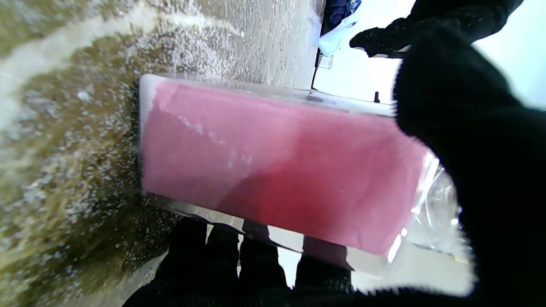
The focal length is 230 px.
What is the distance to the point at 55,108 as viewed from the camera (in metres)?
0.068

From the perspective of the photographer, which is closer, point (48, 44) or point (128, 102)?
point (48, 44)

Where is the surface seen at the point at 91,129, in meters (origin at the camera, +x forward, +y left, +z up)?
(0.080, 0.060, 0.008)

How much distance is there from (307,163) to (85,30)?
3.25 inches

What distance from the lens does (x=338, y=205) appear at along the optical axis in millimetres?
86

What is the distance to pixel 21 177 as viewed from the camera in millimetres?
63

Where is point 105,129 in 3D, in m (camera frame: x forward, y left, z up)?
(0.085, 0.058, 0.008)

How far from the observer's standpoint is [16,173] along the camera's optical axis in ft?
0.203

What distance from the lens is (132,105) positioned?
0.310ft

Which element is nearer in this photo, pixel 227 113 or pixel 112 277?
pixel 227 113

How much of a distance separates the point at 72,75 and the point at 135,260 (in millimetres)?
92

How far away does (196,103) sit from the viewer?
0.287ft

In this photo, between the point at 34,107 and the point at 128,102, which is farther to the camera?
the point at 128,102

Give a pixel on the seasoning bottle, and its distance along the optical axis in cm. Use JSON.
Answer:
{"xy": [282, 162], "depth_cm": 8.6}

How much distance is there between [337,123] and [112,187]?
0.091 m

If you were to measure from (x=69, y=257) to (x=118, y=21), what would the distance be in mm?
86

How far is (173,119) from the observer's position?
90 millimetres

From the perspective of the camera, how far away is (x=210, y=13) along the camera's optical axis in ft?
0.427
